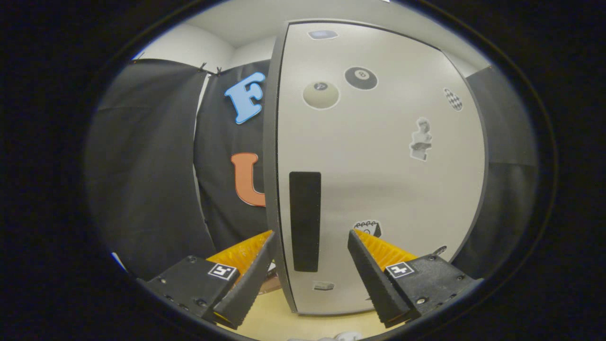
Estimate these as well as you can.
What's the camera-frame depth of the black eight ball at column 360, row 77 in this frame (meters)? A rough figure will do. 0.15 meters.
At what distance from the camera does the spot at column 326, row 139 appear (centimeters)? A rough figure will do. 17 centimeters.
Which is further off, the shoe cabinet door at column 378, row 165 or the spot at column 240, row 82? The spot at column 240, row 82.
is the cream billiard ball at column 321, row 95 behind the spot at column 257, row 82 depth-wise No.
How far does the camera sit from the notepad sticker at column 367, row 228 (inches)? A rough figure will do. 7 inches.
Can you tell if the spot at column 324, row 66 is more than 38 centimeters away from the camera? No.
